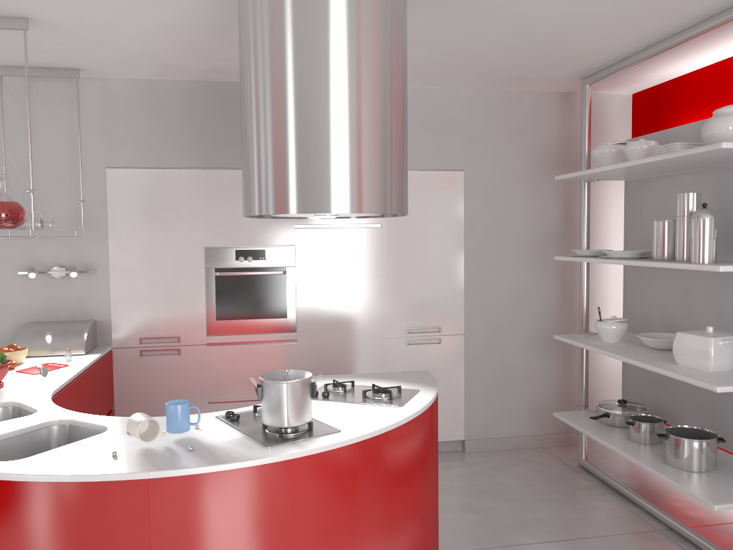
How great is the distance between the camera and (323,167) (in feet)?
7.12

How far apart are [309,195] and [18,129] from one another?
274 centimetres

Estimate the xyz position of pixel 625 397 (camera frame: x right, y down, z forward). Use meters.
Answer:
(1.77, 0.84, 4.34)

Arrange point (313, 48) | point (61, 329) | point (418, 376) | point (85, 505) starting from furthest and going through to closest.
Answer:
point (61, 329)
point (418, 376)
point (313, 48)
point (85, 505)

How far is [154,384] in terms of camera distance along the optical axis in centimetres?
420

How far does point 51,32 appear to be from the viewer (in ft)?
10.4

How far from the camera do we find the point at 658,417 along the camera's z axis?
3.59 meters

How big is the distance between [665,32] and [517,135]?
4.56ft

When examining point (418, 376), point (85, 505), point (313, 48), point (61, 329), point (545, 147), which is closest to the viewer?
point (85, 505)

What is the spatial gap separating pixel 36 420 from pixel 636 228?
3.61 m

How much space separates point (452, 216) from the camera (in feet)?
14.8

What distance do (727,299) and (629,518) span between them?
1.31 meters

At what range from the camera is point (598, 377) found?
4.77 m

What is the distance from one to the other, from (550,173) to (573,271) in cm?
74

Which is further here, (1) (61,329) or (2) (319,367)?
(2) (319,367)

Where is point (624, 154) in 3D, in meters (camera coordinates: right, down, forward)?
(1.52, -0.71, 3.74)

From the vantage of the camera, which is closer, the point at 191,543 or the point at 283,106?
the point at 191,543

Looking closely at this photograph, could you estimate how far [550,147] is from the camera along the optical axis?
4.60 m

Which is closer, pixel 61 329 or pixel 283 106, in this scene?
pixel 283 106

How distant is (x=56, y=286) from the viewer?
4.06 m

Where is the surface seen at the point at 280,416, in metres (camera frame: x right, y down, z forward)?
(-0.30, 0.48, 2.17)

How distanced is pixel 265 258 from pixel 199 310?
557 mm

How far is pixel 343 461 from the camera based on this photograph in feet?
7.09
